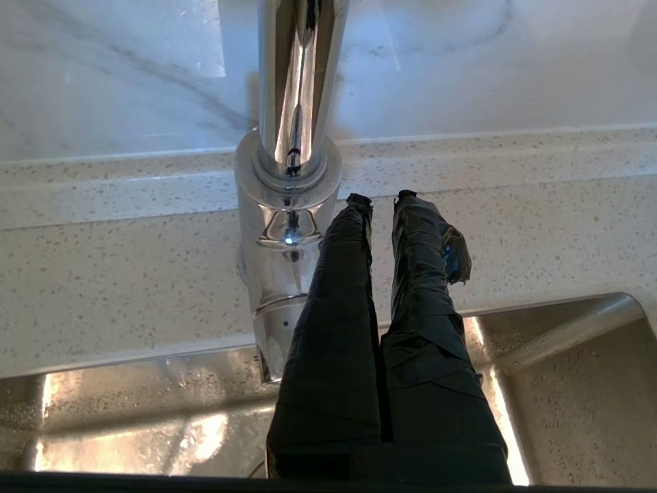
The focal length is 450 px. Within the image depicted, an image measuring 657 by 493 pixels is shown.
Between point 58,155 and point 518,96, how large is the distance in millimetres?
266

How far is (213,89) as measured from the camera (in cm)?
22.4

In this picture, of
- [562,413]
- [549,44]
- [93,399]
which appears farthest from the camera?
[562,413]

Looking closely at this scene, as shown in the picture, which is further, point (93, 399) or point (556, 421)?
point (556, 421)

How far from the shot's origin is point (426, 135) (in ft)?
0.925

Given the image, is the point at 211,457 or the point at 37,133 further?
the point at 211,457

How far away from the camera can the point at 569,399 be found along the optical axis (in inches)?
14.71

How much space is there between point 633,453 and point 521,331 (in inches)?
4.42

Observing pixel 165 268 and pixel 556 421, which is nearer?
pixel 165 268

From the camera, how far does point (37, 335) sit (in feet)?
0.772

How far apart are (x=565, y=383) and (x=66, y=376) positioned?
375 millimetres

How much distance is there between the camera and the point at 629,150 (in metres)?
0.308

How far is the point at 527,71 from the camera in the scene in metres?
0.252

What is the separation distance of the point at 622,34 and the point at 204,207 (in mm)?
256

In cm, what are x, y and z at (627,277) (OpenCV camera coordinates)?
(20.4, 2.1, 30.3)

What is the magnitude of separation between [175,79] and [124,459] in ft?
1.112

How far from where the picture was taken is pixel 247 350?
26.0 centimetres

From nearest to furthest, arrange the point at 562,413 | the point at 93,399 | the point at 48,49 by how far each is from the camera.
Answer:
the point at 48,49 → the point at 93,399 → the point at 562,413

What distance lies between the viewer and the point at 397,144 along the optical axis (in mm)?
282

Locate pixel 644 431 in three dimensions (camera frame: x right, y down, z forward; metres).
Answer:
(0.221, 0.129, 0.309)

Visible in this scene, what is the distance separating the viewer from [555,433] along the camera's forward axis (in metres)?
0.394

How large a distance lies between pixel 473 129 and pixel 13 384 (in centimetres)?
31.2

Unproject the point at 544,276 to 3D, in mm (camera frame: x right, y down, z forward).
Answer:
(143, 21, 296)
